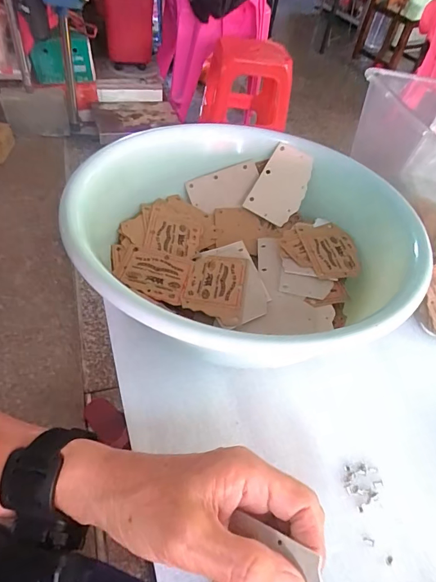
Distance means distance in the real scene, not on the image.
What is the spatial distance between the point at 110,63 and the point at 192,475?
83.09 inches

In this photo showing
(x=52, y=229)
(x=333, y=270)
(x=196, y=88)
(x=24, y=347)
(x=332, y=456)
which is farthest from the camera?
(x=196, y=88)

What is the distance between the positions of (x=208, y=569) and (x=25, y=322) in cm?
115.8

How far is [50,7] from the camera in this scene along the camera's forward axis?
1.395 m

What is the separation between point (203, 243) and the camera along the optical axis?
0.401 m

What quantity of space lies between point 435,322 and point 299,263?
14.7 centimetres

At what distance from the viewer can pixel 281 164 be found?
0.429 m

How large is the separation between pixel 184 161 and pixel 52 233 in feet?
3.698

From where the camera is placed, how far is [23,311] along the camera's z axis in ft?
3.965

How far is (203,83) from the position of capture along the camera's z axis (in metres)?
2.149

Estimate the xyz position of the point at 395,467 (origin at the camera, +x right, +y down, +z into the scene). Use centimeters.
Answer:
(13.6, 13.4, 29.4)

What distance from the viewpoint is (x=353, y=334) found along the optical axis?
9.36 inches

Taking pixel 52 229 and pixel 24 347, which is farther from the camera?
pixel 52 229

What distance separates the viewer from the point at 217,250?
39.3 cm

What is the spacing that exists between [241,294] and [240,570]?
0.672 ft

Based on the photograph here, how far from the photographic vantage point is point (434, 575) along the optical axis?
0.832 ft

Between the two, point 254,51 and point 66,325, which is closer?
point 66,325

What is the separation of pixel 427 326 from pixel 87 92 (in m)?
2.004

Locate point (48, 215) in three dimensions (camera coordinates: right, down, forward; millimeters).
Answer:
(-629, -283, 1439)

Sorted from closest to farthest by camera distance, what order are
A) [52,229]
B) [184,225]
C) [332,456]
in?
[332,456] < [184,225] < [52,229]

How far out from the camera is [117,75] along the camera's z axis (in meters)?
1.893

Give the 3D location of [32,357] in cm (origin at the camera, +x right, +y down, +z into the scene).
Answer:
(-54.2, 19.4, 114.8)

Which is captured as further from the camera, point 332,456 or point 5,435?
point 332,456
